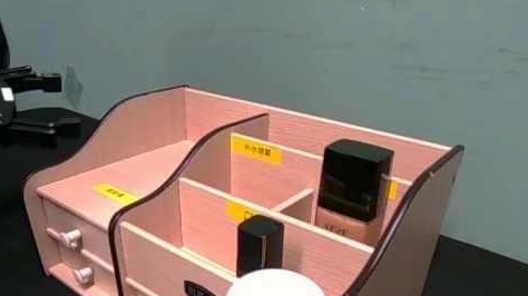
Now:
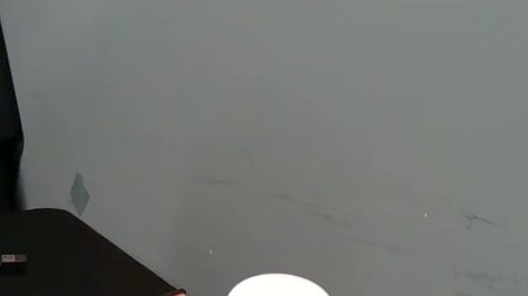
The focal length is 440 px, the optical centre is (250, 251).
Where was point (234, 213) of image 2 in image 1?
[215, 57]
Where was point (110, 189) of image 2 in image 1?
[102, 72]
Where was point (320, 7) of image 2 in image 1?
out of view
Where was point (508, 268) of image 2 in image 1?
[423, 33]
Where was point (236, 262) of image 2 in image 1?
hidden
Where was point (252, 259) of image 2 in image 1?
[235, 95]
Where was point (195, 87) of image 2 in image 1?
out of view
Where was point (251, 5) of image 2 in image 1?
out of view
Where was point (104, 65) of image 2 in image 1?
out of view
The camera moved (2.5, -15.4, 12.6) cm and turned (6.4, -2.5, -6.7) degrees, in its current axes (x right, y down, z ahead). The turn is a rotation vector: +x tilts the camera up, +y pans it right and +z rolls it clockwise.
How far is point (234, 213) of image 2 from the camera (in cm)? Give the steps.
In image 1: (215, 57)
Lens distortion: small
Corrected for the turn = (215, 57) rotated by (-6.4, 2.5, 6.7) degrees = (254, 112)
Shift in y = 112 - 213 = -101 px
Pixels from centre = 112 - 251 = -139 px
Depth = (focal length * move down - pixels from centre * move ahead) / shift = (440 * (-15.4) - (-139) * 12.6) / (-101) = (-6776 - (-1751.4)) / (-101) = -5024.6 / (-101) = 49.7 cm
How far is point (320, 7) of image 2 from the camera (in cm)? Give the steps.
In image 1: out of view, so can't triangulate
Depth ≈ 35.7 cm
